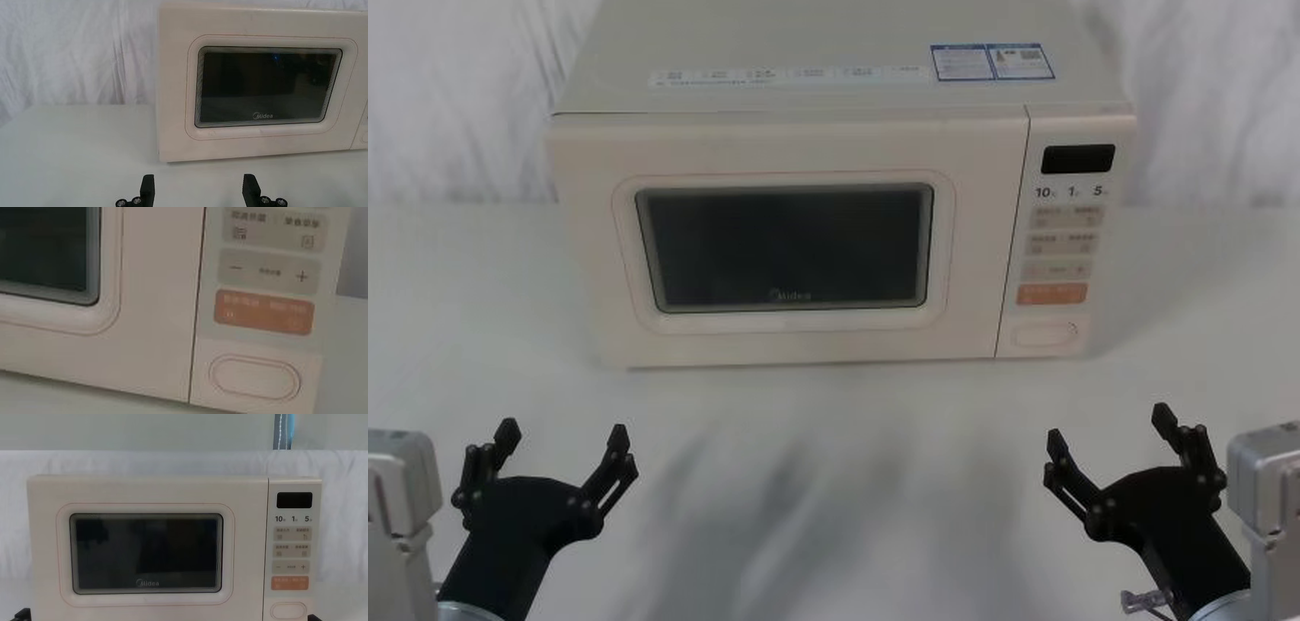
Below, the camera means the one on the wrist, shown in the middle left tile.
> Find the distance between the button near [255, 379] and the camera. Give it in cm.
35.7 cm
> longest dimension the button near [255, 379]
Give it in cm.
5.8 cm
